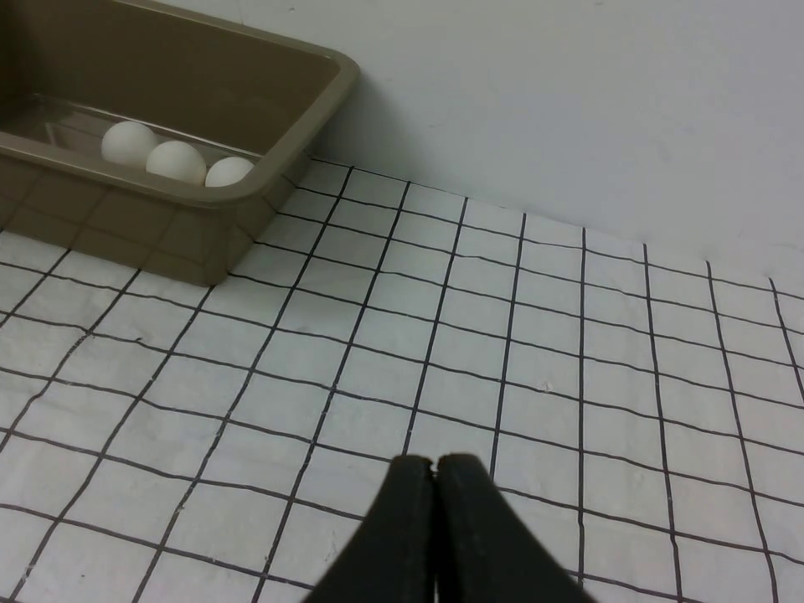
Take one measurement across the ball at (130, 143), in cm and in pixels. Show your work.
True size ≈ 3.5 cm
Endpoints: (103, 137), (152, 149)
Size in pixels = √((152 - 103)² + (149 - 137)²) = 50 px
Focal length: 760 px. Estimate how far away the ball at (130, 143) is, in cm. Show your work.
Depth = focal length × true size / size in pixels = 760 × 3.5 / 50 = 53.2 cm
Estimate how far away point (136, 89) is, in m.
0.597
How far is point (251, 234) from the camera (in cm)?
50.2
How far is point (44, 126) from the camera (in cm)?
58.9
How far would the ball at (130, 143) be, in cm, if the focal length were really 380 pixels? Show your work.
Depth = focal length × true size / size in pixels = 380 × 3.5 / 50 = 26.6 cm
